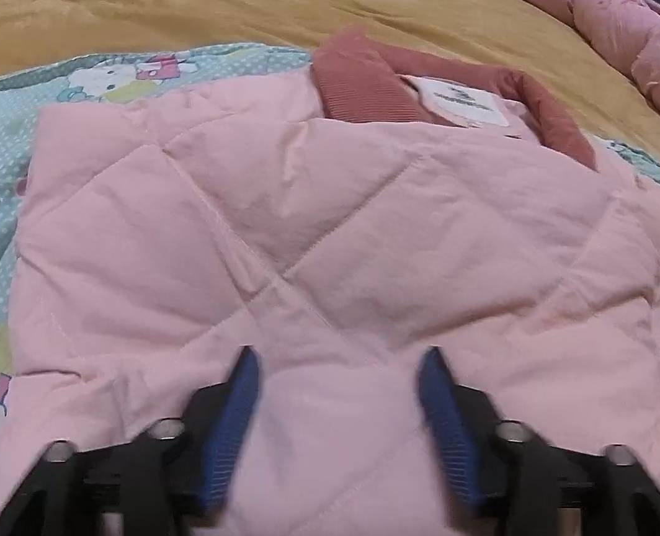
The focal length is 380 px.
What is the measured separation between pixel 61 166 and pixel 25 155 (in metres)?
0.130

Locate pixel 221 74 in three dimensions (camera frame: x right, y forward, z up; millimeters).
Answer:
(-80, 247, 142)

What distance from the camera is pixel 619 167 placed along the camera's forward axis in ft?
0.882

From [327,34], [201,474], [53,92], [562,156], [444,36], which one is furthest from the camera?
[444,36]

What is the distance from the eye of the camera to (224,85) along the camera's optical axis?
20.0cm

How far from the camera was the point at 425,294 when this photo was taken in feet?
0.384

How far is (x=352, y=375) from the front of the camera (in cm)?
10.3

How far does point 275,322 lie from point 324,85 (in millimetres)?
150

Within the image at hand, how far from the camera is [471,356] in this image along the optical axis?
0.107m

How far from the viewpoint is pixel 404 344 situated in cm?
11.2

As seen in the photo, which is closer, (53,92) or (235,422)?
(235,422)

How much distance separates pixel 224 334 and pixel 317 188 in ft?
0.185

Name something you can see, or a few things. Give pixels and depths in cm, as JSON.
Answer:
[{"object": "pink quilted jacket", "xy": [289, 231], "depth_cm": 12.2}, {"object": "dark pink collar", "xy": [370, 81], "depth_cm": 20.5}]

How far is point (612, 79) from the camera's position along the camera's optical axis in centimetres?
56.5

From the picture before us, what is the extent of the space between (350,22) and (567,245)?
364 mm

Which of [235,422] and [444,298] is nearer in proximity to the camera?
[235,422]

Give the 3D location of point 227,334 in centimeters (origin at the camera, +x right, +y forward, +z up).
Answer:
(-2.9, 10.5, -1.9)

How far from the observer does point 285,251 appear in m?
0.120
